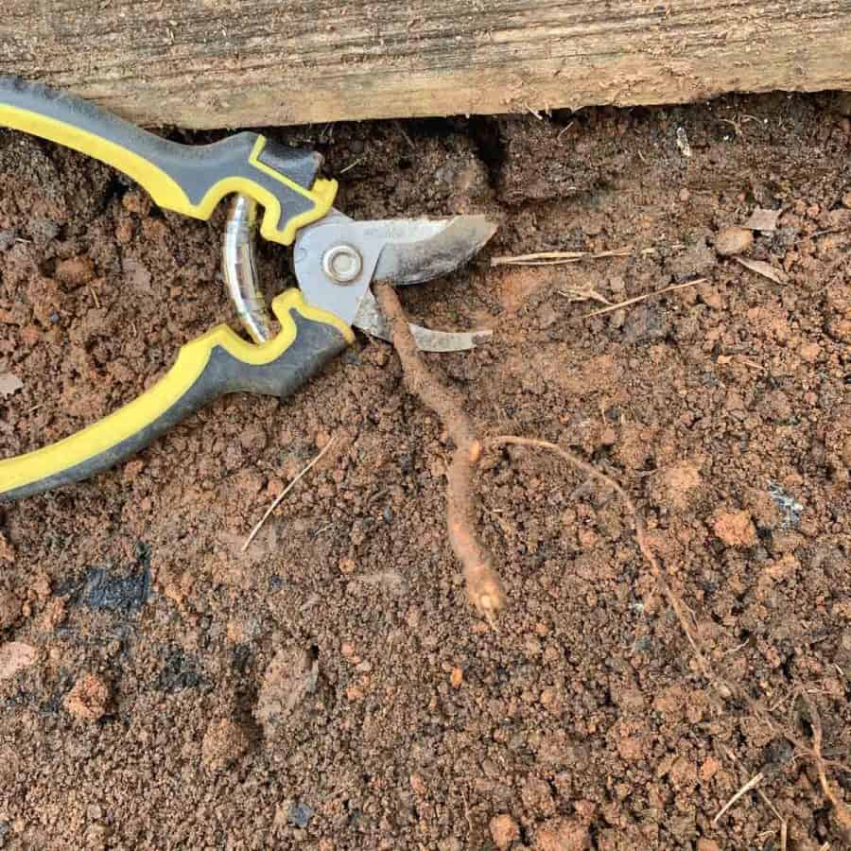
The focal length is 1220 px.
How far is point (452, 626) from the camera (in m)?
0.41
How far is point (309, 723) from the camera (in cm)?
41.5
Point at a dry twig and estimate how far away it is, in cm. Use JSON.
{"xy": [643, 298], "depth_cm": 43.3}
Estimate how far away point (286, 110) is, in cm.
42.0
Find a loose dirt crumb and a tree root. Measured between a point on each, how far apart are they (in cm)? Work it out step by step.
Loose dirt crumb: at (286, 689), depth ≈ 41.8 cm
Tree root: at (458, 467), depth ≈ 41.1 cm
Difference across the image ≈ 9.6 cm
Depth difference = 41.8 - 41.1 = 0.7 cm
Total distance = sqrt(difference across the image^2 + depth difference^2) = sqrt(9.6^2 + 0.7^2) = 9.6 cm
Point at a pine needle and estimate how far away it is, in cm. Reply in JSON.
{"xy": [559, 258], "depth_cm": 44.1}
